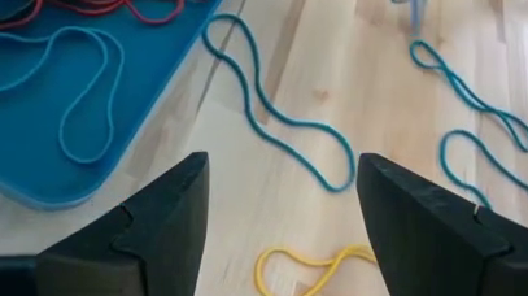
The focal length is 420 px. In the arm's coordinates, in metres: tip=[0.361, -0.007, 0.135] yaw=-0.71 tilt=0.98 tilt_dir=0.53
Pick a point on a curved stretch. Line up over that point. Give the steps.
Curved stretch: at (335, 188)
Where the gripper would land: (156, 258)
Gap right in the image ≈ 0.110 m
Gap up in the image ≈ 0.050 m
Image right, in the arm's axes = (cos(yaw), sin(yaw)) = (cos(-0.71), sin(-0.71)) = (0.758, -0.652)
Image up, in the arm's axes = (-sin(yaw), cos(yaw)) = (0.652, 0.758)
Move = gap right × image right + gap up × image up = 0.110 × (0.758, -0.652) + 0.050 × (0.652, 0.758) = (0.116, -0.034) m
New position = tip + move = (0.361, -0.007) + (0.116, -0.034) = (0.477, -0.041) m
Length of the move = √(0.116² + (-0.034)²) = 0.121 m
Lined up before the move (within 0.02 m)? 0.121 ≥ 0.02, so no
